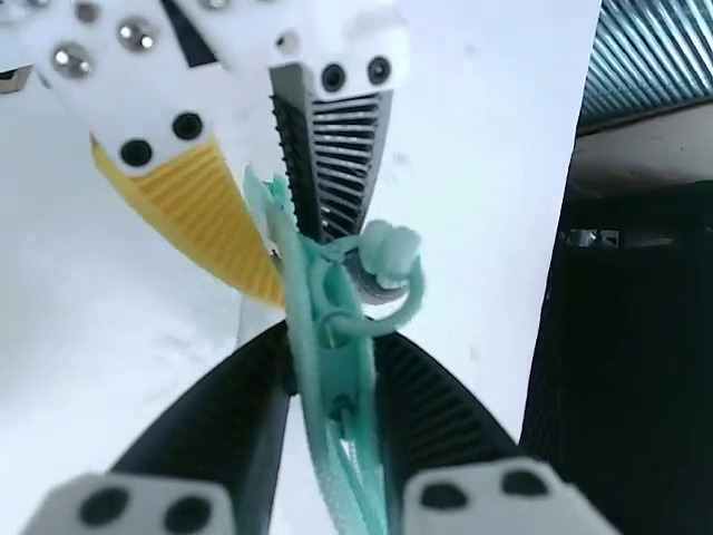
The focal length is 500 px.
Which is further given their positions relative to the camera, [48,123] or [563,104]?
[563,104]

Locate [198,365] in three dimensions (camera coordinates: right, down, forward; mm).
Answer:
(-103, 60, 309)

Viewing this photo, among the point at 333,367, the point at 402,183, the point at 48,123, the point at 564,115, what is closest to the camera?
the point at 333,367

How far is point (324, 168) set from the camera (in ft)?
0.44

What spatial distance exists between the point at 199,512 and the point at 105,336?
0.24 m

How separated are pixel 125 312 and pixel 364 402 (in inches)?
8.48

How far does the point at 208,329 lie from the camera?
12.22 inches

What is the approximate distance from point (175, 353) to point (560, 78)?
492mm

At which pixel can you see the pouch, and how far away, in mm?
(333, 367), 118 mm

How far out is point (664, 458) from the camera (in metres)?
0.65

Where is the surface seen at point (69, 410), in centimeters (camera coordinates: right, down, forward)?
(-15.8, 7.6, 26.9)

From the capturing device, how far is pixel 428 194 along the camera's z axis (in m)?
0.44

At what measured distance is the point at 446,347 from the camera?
0.47 m

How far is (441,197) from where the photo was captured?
0.45 meters

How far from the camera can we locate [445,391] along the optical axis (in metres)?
0.10

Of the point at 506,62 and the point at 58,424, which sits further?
the point at 506,62

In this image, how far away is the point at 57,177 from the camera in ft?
0.83

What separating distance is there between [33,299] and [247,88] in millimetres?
167
